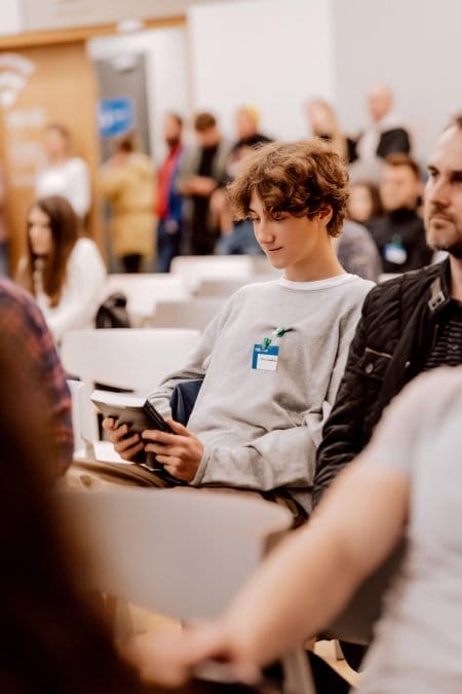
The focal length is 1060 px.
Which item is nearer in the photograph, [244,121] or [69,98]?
[244,121]

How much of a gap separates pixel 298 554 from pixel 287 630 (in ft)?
0.28

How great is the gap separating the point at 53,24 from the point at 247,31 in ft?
6.84

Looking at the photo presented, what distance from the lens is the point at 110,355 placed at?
333 centimetres

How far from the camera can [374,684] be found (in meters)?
1.25

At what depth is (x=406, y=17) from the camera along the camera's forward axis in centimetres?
841

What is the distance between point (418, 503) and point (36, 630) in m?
0.55

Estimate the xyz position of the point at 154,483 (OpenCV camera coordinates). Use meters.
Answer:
(-0.18, 0.32, 2.47)

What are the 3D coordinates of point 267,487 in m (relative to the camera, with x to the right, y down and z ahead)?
(0.08, 0.31, 2.31)

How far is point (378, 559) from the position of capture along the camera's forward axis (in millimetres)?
1237

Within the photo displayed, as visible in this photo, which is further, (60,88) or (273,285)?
(60,88)

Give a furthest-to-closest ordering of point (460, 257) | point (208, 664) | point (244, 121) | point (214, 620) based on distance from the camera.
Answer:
point (244, 121) → point (460, 257) → point (214, 620) → point (208, 664)

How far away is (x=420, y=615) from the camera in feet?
4.07

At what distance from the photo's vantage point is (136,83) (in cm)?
1166

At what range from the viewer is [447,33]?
8234mm

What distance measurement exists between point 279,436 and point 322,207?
56 cm

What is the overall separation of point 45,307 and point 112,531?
130 inches

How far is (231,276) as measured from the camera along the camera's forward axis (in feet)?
18.7

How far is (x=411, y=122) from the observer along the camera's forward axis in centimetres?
849

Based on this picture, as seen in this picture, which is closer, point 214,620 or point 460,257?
point 214,620

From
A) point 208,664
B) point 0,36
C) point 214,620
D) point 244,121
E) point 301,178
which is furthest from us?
point 0,36

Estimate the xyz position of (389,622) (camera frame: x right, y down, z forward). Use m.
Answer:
(0.19, 0.33, 1.29)

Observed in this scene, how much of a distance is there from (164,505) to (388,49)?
760cm
